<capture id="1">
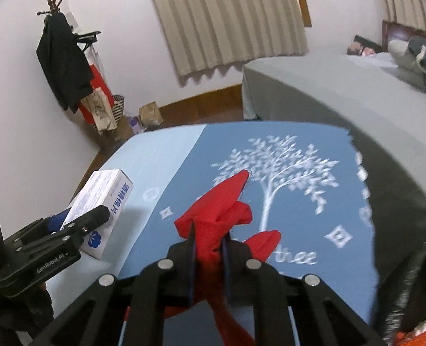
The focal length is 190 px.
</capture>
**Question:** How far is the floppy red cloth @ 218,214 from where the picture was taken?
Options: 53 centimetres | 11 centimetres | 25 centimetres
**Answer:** 11 centimetres

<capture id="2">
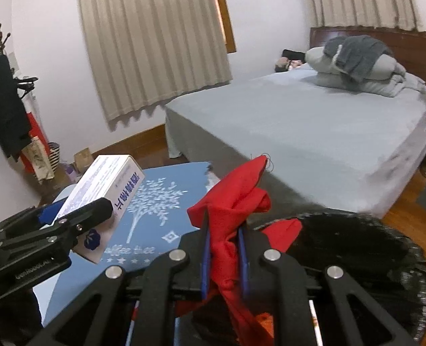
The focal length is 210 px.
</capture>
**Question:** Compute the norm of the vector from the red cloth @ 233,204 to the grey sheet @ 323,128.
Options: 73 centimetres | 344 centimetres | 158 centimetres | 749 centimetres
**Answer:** 73 centimetres

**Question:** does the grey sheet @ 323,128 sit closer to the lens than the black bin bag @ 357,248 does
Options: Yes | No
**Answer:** No

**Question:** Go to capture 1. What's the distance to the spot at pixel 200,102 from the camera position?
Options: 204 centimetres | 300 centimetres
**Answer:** 204 centimetres

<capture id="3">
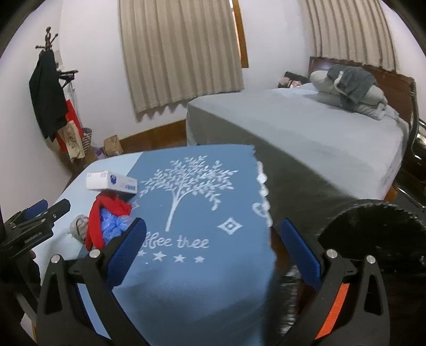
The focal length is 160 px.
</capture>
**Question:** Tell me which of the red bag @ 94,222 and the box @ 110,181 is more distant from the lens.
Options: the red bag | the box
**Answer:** the box

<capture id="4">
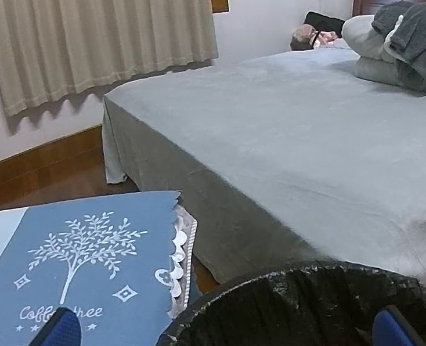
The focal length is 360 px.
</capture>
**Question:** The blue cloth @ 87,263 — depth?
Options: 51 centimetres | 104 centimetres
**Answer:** 51 centimetres

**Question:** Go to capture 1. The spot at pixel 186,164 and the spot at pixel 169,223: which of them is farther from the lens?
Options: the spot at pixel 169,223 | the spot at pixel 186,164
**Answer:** the spot at pixel 186,164

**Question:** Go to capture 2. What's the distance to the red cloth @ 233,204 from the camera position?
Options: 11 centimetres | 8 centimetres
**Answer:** 11 centimetres

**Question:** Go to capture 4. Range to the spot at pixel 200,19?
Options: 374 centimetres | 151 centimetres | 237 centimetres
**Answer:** 237 centimetres

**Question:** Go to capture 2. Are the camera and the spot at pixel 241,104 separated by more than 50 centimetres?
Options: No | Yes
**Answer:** Yes

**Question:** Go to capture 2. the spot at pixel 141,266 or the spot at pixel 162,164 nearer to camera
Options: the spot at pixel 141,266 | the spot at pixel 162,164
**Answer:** the spot at pixel 141,266

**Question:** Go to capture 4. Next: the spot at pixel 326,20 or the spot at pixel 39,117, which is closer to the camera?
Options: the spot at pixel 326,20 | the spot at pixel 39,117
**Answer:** the spot at pixel 39,117

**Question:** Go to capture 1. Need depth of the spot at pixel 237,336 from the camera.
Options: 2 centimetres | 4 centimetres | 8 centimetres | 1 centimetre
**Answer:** 8 centimetres

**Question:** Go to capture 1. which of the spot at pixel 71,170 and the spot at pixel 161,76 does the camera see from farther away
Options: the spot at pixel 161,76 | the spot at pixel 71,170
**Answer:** the spot at pixel 161,76

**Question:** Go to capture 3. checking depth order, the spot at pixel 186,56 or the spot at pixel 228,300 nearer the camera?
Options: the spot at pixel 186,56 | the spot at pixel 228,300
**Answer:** the spot at pixel 228,300

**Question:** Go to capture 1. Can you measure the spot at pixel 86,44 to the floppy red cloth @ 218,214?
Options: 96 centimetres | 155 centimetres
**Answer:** 155 centimetres

